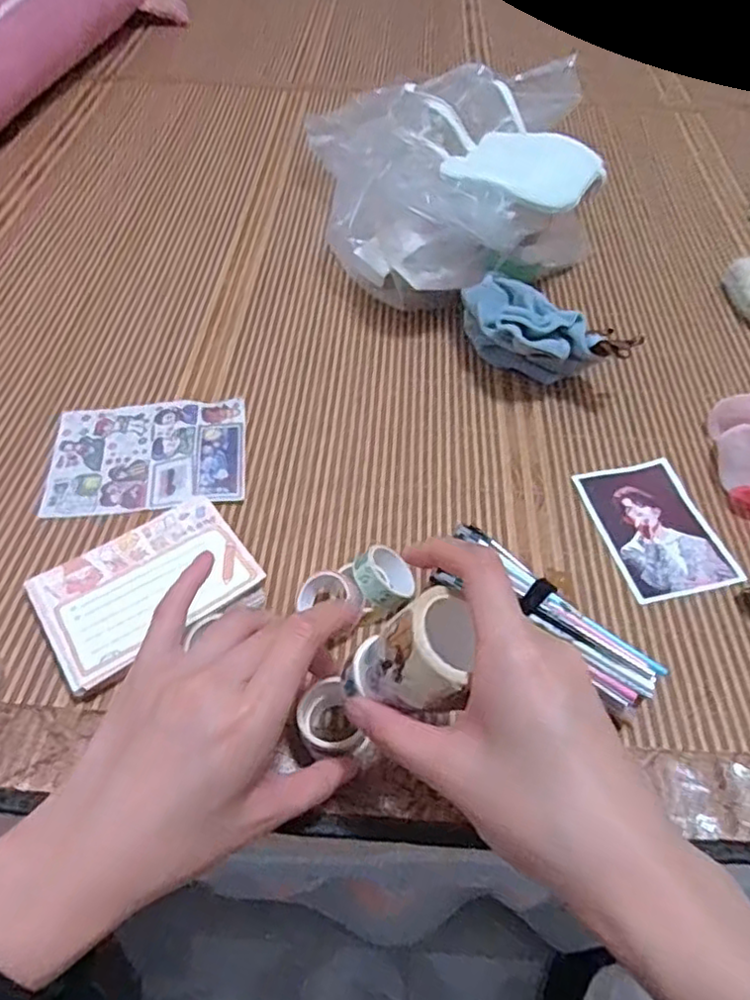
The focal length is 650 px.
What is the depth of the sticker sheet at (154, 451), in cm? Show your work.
Endpoints: (48, 468), (245, 450)
True span: about 14.4 cm
Apparent span = sqrt((245 - 48)^2 + (468 - 450)^2) = 198 px
Depth = focal length * true span / apparent span = 650 * 14.4 / 198 = 47.3 cm
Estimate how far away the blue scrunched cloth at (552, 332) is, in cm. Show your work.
Endpoints: (470, 287), (624, 358)
True span: about 13.4 cm
Apparent span = sqrt((624 - 470)^2 + (358 - 287)^2) = 170 px
Depth = focal length * true span / apparent span = 650 * 13.4 / 170 = 51.2 cm
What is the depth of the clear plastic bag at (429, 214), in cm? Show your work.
Endpoints: (326, 231), (584, 231)
True span: about 24.7 cm
Apparent span = 584 - 326 = 258 px
Depth = focal length * true span / apparent span = 650 * 24.7 / 258 = 62.2 cm
